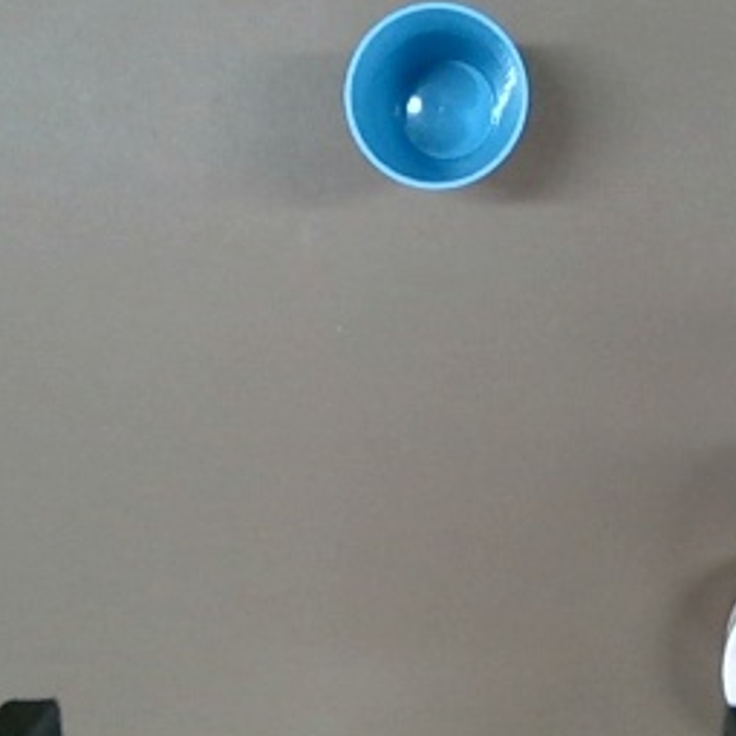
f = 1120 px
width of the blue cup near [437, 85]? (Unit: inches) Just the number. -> 3.5
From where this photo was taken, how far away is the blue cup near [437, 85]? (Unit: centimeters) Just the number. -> 60.0
